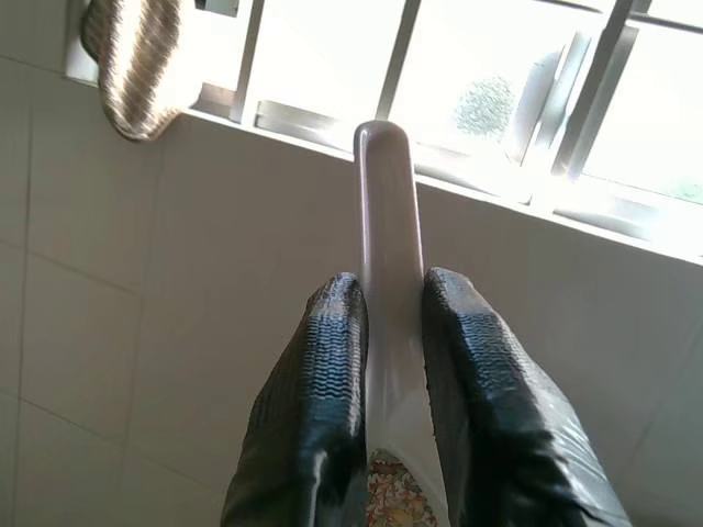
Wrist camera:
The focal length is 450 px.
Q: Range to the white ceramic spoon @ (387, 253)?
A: 0.104 m
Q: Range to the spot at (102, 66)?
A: 0.482 m
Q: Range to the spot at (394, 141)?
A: 0.113 m
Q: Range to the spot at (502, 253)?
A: 0.445 m
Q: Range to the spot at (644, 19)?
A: 0.444 m
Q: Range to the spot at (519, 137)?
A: 0.513 m
